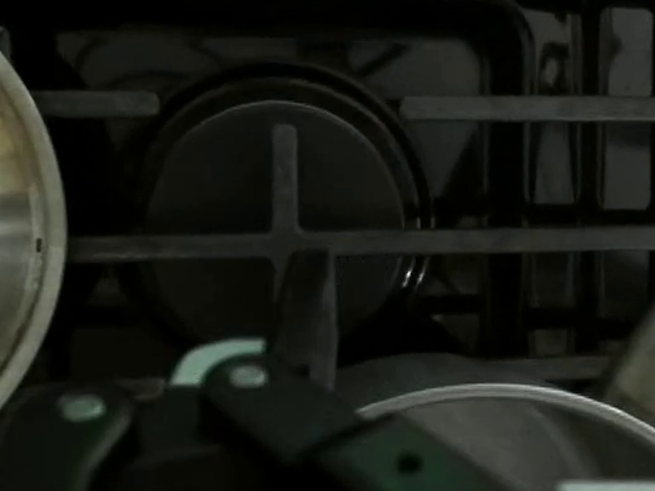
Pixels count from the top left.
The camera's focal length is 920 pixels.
From the look of it, pixel (291, 88) is 38.2cm from the camera.
Relative to the camera, pixel (287, 294) sits at a depth of 14.2cm.
Looking at pixel (333, 112) and pixel (376, 431), what sits nearer the lens is pixel (376, 431).
From the look of it, pixel (169, 254) is 33.8cm from the camera.
From the look of it, pixel (173, 356) is 38.9cm from the camera.
The distance from the camera to pixel (180, 316) comes out to 37.6cm.
